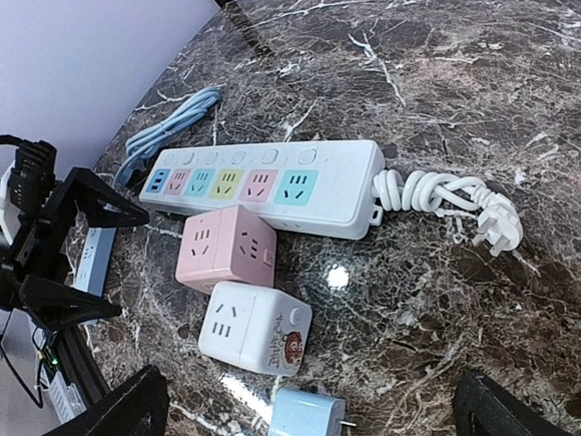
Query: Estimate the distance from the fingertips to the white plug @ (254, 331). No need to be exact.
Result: 12 centimeters
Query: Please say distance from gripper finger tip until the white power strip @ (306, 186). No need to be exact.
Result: 20 centimeters
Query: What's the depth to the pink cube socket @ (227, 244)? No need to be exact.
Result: 25 centimeters
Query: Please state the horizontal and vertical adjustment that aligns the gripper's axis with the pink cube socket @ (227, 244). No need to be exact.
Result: left by 6 centimeters, down by 4 centimeters
